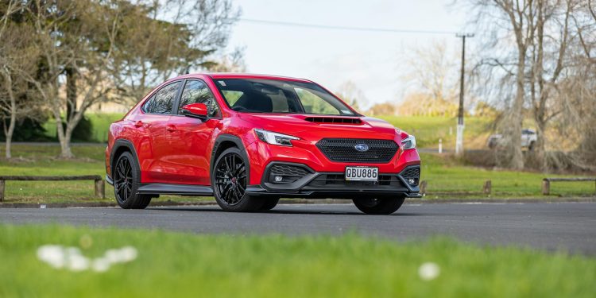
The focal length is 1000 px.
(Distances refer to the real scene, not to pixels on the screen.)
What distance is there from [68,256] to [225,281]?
1.14m

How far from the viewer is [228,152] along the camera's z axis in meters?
12.3

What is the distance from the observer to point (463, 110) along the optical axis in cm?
5959

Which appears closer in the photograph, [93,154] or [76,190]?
[76,190]

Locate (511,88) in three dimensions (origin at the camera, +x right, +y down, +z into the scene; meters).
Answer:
(10.55, -2.99, 49.34)

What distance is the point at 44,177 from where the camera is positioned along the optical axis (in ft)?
67.9

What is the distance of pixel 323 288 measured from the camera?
430 centimetres

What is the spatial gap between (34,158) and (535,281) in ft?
159

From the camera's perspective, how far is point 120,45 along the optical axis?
171 feet

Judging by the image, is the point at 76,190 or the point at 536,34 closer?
the point at 76,190

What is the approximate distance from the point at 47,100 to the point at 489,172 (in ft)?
74.3

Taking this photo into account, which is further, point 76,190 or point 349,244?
point 76,190

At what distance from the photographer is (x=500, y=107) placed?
49.3 m

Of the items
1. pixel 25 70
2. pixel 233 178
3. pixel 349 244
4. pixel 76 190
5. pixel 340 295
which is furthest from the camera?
pixel 25 70

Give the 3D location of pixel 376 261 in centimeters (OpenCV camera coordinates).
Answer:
(43, 61, 543)

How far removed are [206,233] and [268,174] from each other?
291 cm

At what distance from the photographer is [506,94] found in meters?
49.3

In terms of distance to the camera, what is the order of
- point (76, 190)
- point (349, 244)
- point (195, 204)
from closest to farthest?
point (349, 244), point (195, 204), point (76, 190)

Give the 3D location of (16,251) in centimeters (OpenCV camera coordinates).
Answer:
(-174, 63, 618)

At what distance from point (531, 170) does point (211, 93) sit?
38.9 m

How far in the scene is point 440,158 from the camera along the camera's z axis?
58.5m

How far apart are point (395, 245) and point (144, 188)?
312 inches

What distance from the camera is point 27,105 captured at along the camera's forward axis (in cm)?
5031
